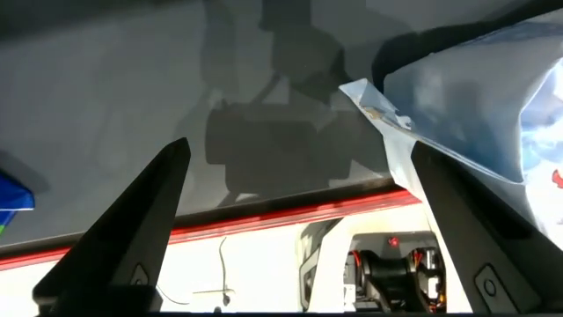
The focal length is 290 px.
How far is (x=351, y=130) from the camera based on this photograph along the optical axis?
7.30 inches

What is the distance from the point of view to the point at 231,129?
0.189 meters

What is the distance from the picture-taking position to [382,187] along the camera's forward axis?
190 mm

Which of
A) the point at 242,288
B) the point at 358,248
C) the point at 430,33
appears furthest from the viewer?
the point at 242,288

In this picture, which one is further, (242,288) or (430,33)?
(242,288)

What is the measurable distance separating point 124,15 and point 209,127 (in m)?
0.090

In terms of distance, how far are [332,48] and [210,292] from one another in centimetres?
118.6

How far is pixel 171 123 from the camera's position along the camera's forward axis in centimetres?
19.0

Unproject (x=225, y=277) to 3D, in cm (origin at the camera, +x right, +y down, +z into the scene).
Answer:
(-21.6, 44.5, 113.8)

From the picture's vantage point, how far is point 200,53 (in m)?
0.186

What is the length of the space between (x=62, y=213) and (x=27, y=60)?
0.340 feet

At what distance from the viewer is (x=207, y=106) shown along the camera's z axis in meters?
0.188

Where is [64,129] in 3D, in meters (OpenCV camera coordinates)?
(-0.144, -0.023, 0.194)

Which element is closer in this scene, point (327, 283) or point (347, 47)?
point (347, 47)

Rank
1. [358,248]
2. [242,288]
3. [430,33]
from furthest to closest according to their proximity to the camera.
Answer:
[242,288], [358,248], [430,33]

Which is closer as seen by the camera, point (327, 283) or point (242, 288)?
point (327, 283)

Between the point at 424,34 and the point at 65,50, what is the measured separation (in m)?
0.228

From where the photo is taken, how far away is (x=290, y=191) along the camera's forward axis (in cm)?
19.3

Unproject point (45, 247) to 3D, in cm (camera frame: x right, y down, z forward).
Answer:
(-16.4, 5.8, 20.2)

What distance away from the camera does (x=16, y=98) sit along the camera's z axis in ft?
0.638

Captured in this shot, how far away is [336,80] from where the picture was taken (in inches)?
7.20

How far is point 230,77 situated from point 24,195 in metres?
0.161
